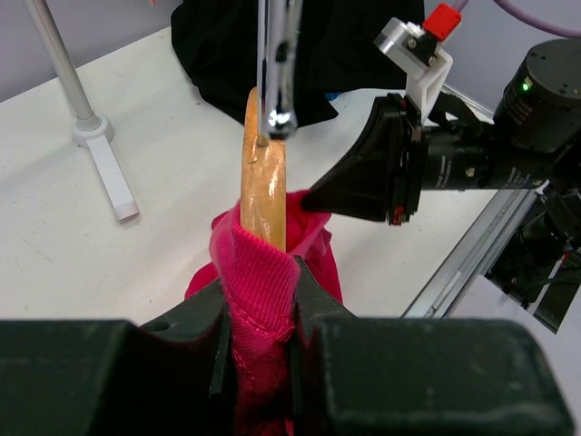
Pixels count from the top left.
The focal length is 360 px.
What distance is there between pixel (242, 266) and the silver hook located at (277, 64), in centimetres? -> 4.5
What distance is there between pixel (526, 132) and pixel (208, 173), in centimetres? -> 42.7
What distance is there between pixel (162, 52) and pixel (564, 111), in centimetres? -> 68.0
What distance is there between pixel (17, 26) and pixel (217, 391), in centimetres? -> 73.1
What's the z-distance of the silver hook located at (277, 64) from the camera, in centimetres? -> 7.0
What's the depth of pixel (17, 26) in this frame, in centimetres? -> 56.4
